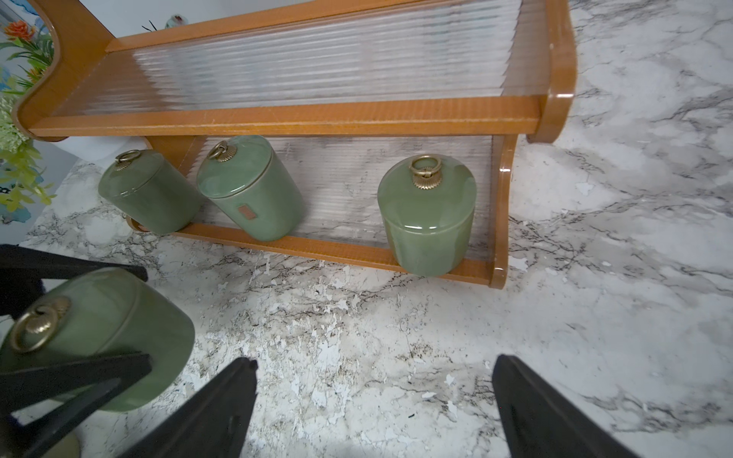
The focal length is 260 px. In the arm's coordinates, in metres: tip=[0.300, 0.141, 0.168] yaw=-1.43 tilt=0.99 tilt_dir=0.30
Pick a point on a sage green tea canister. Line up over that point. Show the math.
Sage green tea canister: at (426, 193)
Going straight down, the gripper lands at: (414, 378)
Gap right in the picture: about 0.025 m
Gap up in the picture: about 0.111 m
Picture right, in the arm's axes = (cos(yaw), sin(yaw)) = (cos(-1.43), sin(-1.43)) = (0.140, -0.990)
Picture up, in the arm's axes = (-sin(yaw), cos(yaw)) = (0.990, 0.140)
Move = gap right * picture right + gap up * picture up = 0.025 * (0.140, -0.990) + 0.111 * (0.990, 0.140) = (0.113, -0.009) m
New position = tip + move = (0.300, 0.141) + (0.113, -0.009) = (0.413, 0.132) m
Distance to move = sqrt(0.113^2 + (-0.009)^2) = 0.113 m
Already lined up (within 0.02 m)? 0.113 >= 0.02, so no
